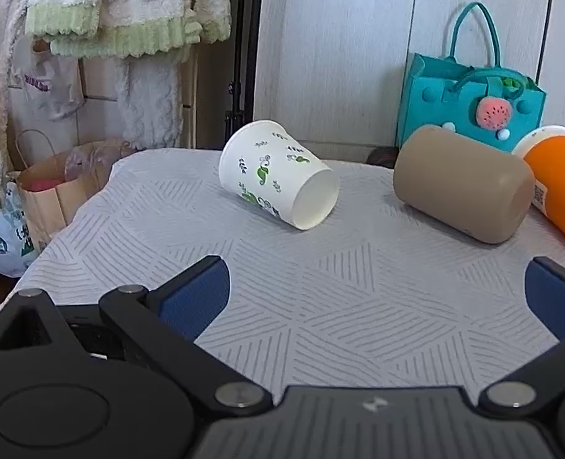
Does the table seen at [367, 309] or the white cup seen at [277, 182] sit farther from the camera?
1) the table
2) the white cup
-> 2
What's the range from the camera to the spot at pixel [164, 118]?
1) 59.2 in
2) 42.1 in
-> 2
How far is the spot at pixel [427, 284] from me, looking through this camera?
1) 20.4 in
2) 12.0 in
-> 2
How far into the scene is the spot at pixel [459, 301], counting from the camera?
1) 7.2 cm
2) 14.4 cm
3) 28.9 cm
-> 3
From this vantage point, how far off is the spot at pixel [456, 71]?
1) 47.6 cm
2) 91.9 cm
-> 2
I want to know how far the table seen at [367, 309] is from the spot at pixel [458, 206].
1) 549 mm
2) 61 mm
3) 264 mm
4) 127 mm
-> 4
